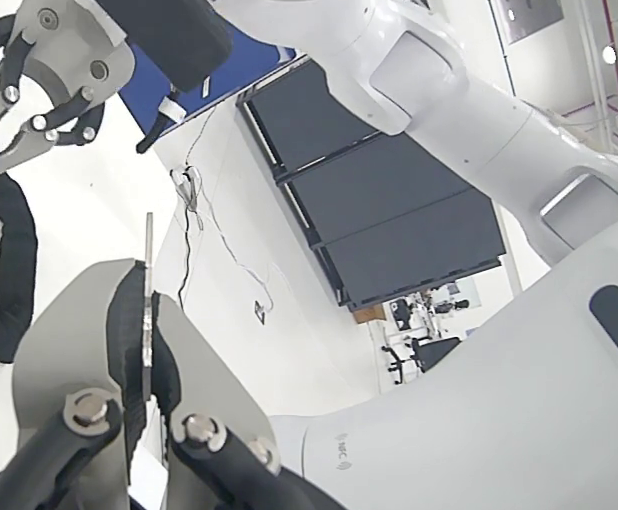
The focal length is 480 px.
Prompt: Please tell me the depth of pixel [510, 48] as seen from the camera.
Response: Its depth is about 236.0 inches.

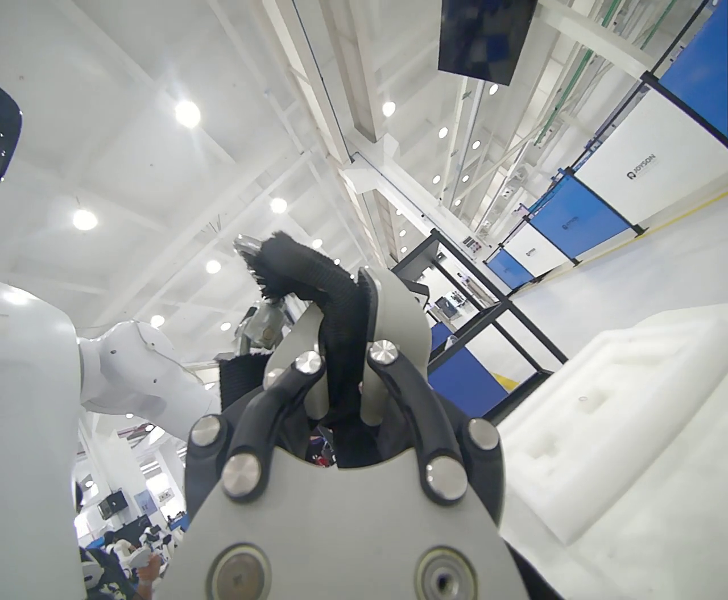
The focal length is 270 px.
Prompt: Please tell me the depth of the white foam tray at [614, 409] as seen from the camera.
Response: Its depth is about 11.2 inches.

